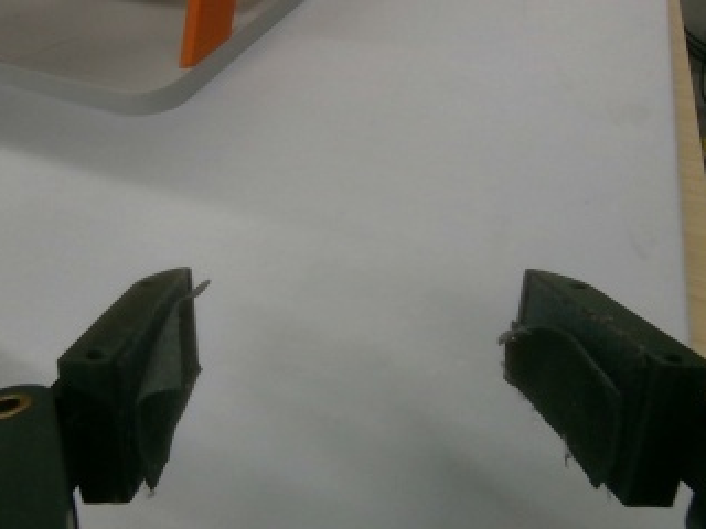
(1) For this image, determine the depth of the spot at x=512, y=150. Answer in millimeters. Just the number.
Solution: 212
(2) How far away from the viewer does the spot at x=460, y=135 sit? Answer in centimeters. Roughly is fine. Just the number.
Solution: 22
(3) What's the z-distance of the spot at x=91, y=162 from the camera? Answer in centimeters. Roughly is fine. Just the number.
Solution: 21
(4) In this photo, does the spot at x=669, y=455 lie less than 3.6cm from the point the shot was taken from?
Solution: No
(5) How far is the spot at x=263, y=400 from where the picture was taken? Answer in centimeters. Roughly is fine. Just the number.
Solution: 14
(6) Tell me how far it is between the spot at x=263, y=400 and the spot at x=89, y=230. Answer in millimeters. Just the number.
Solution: 103
